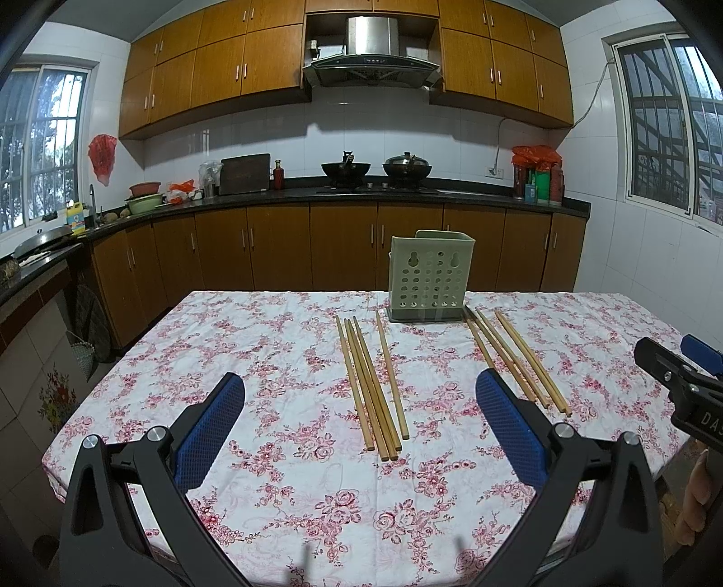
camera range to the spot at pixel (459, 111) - 175 centimeters
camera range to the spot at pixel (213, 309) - 50 centimeters
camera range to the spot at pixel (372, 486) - 20 centimeters
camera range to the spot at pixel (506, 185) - 197 centimeters
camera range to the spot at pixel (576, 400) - 26 centimeters
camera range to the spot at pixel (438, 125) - 181 centimeters
